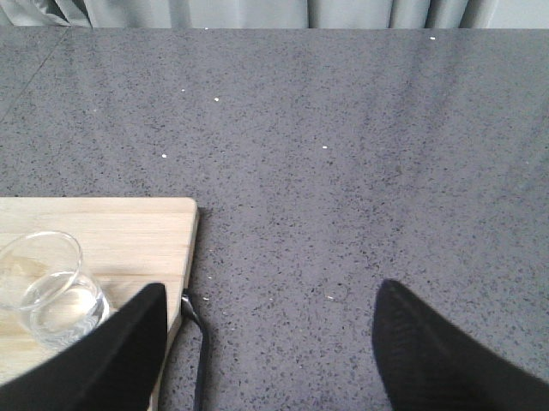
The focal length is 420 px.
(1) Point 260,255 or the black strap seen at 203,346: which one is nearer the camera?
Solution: the black strap seen at 203,346
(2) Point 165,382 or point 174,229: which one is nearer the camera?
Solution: point 165,382
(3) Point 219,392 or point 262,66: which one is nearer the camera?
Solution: point 219,392
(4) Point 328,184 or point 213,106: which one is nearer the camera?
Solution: point 328,184
